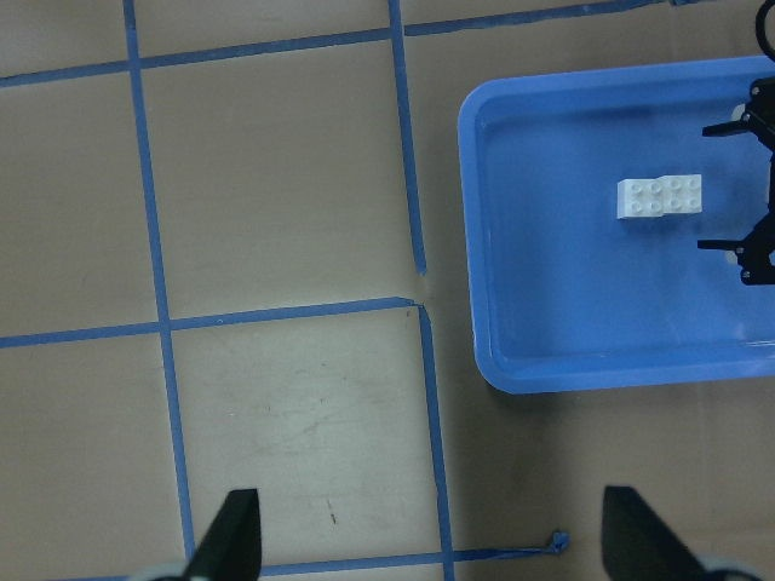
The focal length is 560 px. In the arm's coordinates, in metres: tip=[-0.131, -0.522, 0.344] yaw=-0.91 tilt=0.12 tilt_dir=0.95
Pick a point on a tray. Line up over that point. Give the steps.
Tray: pixel (580, 304)
Where the gripper would land: (421, 355)
Offset right in the image ≈ 0.143 m
Offset up in the image ≈ 0.044 m
Image right, in the arm's axes = (cos(yaw), sin(yaw)) = (cos(-0.91), sin(-0.91)) = (0.614, -0.790)
Image up, in the arm's axes = (-sin(yaw), cos(yaw)) = (0.790, 0.614)
Move = offset right * image right + offset up * image up = 0.143 * (0.614, -0.790) + 0.044 * (0.790, 0.614) = (0.123, -0.086) m
New position = tip + move = (-0.131, -0.522) + (0.123, -0.086) = (-0.008, -0.608) m
Distance to move = sqrt(0.123^2 + (-0.086)^2) = 0.150 m
Lined up before the move (within 0.02 m)? 0.150 >= 0.02, so no
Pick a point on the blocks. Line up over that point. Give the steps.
Blocks: pixel (660, 199)
Where the gripper would land: (421, 355)
Offset right in the image ≈ 0.205 m
Offset up in the image ≈ 0.132 m
Image right, in the arm's axes = (cos(yaw), sin(yaw)) = (cos(-0.91), sin(-0.91)) = (0.614, -0.790)
Image up, in the arm's axes = (-sin(yaw), cos(yaw)) = (0.790, 0.614)
Move = offset right * image right + offset up * image up = 0.205 * (0.614, -0.790) + 0.132 * (0.790, 0.614) = (0.230, -0.081) m
New position = tip + move = (-0.131, -0.522) + (0.230, -0.081) = (0.099, -0.603) m
Distance to move = sqrt(0.230^2 + (-0.081)^2) = 0.244 m
Lined up before the move (within 0.02 m)? 0.244 >= 0.02, so no
